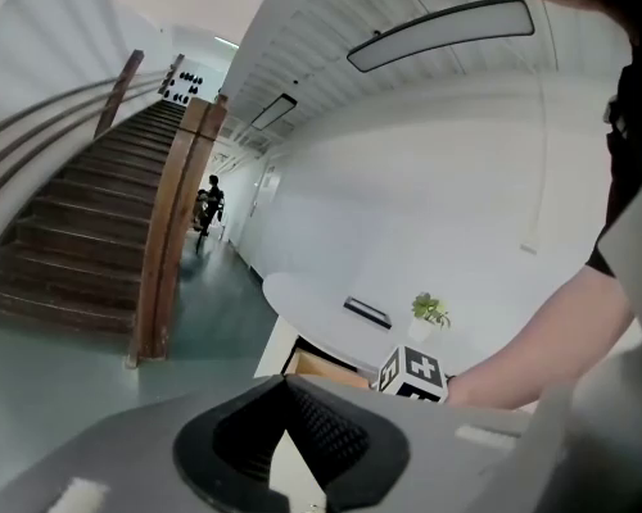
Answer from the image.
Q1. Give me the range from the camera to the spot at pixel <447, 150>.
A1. about 1207mm

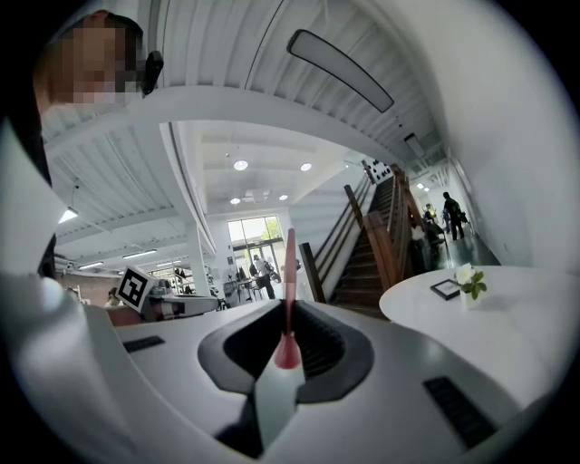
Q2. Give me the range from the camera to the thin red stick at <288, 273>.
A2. about 109mm

